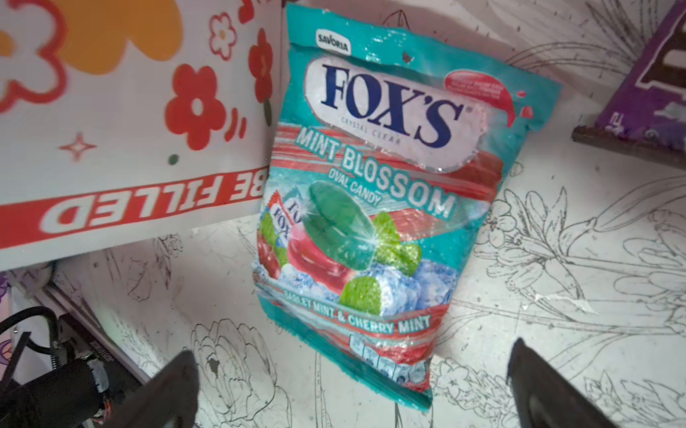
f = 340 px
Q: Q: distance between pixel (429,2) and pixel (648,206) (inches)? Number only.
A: 4.9
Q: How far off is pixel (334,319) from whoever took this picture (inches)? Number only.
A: 7.1
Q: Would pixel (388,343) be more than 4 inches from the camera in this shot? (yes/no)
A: Yes.
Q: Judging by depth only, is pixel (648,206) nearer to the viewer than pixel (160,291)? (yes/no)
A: Yes.
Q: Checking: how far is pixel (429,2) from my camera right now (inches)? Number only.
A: 6.2
